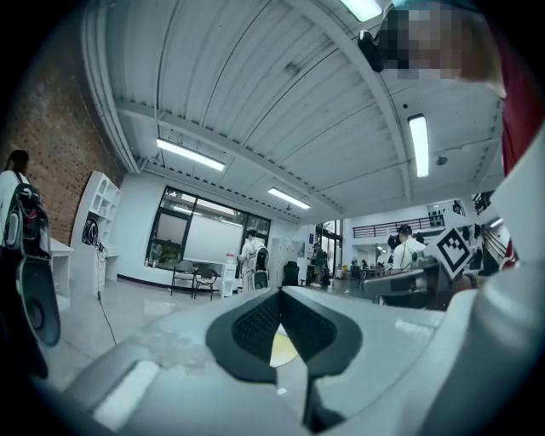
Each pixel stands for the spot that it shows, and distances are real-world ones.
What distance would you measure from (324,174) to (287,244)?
2414 millimetres

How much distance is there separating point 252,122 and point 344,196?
2590 millimetres

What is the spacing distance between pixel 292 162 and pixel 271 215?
2504 millimetres

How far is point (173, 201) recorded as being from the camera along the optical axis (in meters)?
2.853

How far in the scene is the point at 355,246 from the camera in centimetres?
566.0

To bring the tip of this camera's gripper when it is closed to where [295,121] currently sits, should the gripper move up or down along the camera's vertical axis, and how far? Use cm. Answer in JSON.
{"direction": "up", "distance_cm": 129.1}

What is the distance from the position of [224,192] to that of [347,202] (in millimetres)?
3382

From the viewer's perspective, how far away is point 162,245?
2556 mm

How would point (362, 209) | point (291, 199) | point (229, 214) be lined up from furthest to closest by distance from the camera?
1. point (229, 214)
2. point (362, 209)
3. point (291, 199)

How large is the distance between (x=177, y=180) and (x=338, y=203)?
4306mm

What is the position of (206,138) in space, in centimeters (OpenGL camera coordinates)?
(-98.4, 117.0, -154.2)

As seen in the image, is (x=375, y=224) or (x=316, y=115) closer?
(x=316, y=115)

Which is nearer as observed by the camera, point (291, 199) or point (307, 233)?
point (291, 199)

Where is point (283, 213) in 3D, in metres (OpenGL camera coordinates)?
(0.297, 0.218, -4.555)

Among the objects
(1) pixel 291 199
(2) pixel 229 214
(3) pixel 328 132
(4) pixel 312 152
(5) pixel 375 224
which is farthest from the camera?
(5) pixel 375 224

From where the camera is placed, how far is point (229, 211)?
12.503 feet

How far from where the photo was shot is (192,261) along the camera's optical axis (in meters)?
2.989

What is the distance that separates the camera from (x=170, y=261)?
2.611 meters

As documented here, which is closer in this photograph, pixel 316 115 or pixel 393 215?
pixel 316 115

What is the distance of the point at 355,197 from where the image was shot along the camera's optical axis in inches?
114.45

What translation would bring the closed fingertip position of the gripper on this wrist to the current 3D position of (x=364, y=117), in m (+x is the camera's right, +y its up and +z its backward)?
(1.056, 1.266, -0.978)

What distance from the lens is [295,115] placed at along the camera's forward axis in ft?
4.245

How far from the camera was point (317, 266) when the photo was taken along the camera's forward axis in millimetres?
4546

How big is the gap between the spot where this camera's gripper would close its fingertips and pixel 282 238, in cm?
381.6

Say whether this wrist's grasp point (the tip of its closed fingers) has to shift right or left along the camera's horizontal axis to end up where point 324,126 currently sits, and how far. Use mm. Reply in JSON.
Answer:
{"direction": "right", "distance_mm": 620}

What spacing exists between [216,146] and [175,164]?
1.619m

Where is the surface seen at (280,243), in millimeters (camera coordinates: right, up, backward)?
(174, -716, -3816)
